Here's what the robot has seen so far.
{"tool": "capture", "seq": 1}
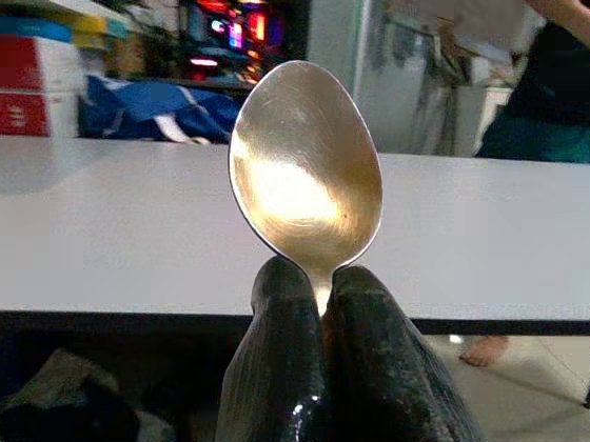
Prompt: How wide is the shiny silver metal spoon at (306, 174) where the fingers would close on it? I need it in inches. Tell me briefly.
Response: About 2.0 inches.

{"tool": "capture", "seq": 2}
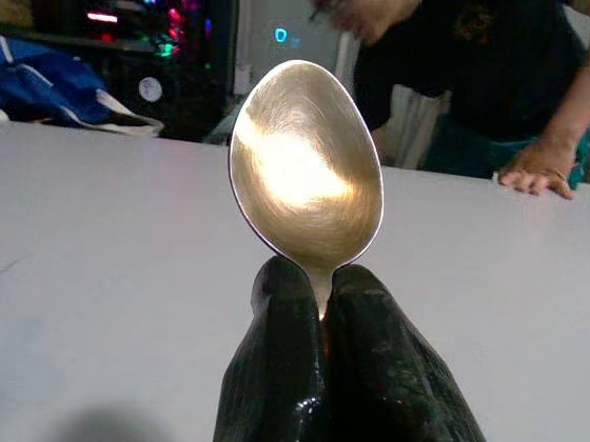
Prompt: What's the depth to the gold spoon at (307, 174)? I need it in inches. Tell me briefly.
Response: About 4.8 inches from the camera.

